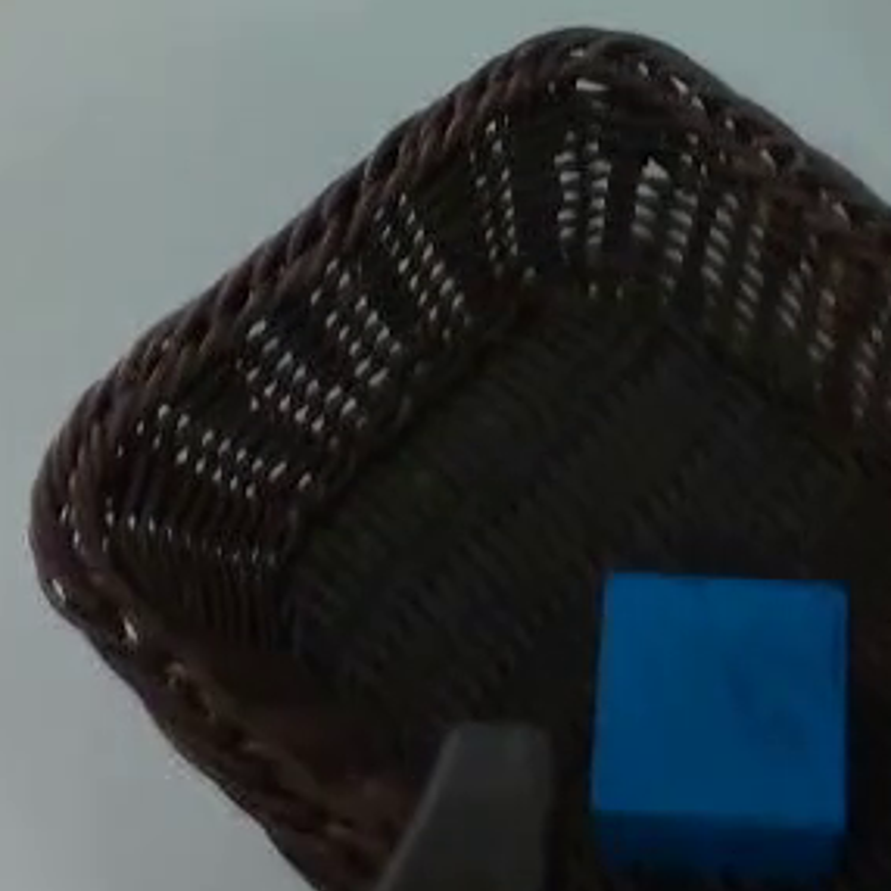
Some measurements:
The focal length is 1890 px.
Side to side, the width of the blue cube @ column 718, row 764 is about 4.9 cm.
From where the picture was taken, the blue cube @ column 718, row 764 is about 37.1 cm away.
